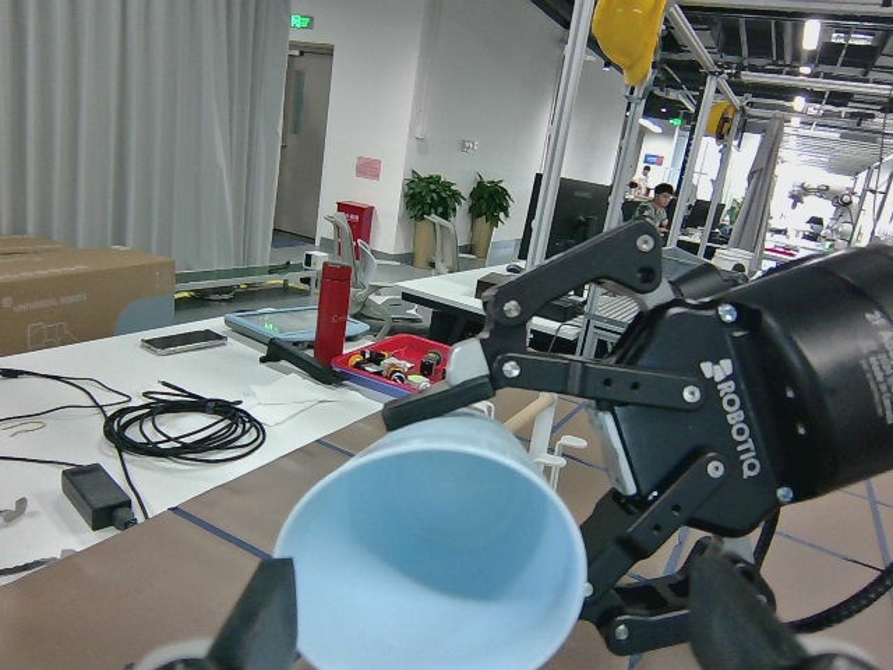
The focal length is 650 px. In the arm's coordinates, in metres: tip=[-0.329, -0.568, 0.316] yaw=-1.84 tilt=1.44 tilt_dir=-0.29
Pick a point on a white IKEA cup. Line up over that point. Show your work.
White IKEA cup: at (438, 552)
Spot straight below the gripper: (500, 569)
Offset right in the picture ≈ -0.013 m
Offset up in the picture ≈ 0.050 m
Picture right, in the arm's axes = (cos(yaw), sin(yaw)) = (cos(-1.84), sin(-1.84)) = (-0.266, -0.964)
Picture up, in the arm's axes = (-sin(yaw), cos(yaw)) = (0.964, -0.266)
Move = offset right * picture right + offset up * picture up = -0.013 * (-0.266, -0.964) + 0.050 * (0.964, -0.266) = (0.052, -0.001) m
New position = tip + move = (-0.329, -0.568) + (0.052, -0.001) = (-0.277, -0.569) m
Length of the move = sqrt(0.052^2 + (-0.001)^2) = 0.052 m
Already lined up (within 0.02 m)? 0.052 >= 0.02, so no
